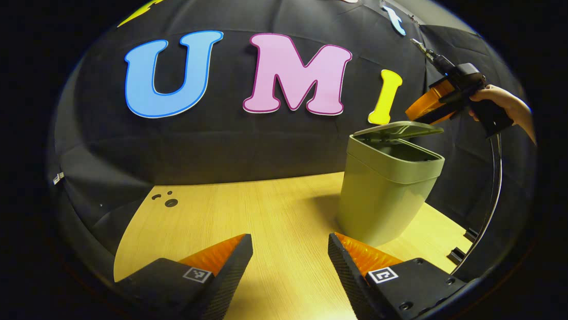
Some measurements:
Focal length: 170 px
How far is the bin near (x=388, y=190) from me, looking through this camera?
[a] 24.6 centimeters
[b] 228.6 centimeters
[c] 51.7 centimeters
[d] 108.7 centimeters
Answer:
a
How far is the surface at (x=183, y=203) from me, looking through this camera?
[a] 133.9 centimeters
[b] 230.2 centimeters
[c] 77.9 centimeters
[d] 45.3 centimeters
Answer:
d
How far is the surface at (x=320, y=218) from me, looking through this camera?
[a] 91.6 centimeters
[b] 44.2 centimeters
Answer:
b
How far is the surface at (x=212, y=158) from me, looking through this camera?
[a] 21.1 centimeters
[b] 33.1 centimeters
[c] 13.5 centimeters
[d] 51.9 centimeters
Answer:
d
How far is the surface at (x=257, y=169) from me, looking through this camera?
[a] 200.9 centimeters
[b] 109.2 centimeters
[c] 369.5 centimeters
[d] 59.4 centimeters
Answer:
d
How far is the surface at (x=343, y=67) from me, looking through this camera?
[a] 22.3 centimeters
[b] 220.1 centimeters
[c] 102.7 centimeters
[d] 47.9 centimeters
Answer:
d
